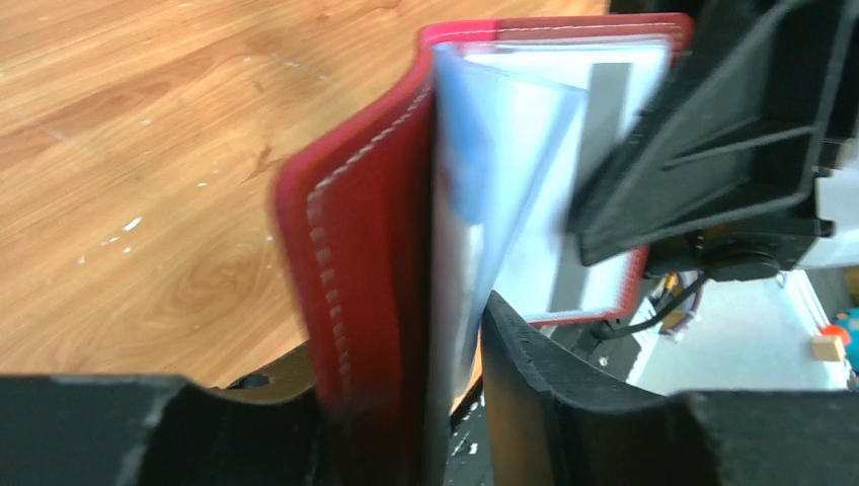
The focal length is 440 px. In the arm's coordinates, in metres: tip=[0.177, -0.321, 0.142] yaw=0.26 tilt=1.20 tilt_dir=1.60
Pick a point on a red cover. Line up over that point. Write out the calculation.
Red cover: at (353, 182)
Spot straight below the gripper: (317, 321)
Gap right in the picture ≈ -0.056 m (as if seen from straight overhead; perspective puts the point's pixel right of the landing spot)
Gap up in the picture ≈ 0.006 m
Picture right, in the arm's axes = (cos(yaw), sin(yaw)) = (cos(0.26), sin(0.26)) = (0.966, 0.257)
Picture up, in the arm's axes = (-sin(yaw), cos(yaw)) = (-0.257, 0.966)
Move = gap right × picture right + gap up × picture up = -0.056 × (0.966, 0.257) + 0.006 × (-0.257, 0.966) = (-0.056, -0.009) m
Target = tip + move = (0.177, -0.321) + (-0.056, -0.009) = (0.121, -0.330) m
Distance to move = √((-0.056)² + (-0.009)²) = 0.057 m
Lined up before moving (within 0.02 m)? 0.057 ≥ 0.02, so no
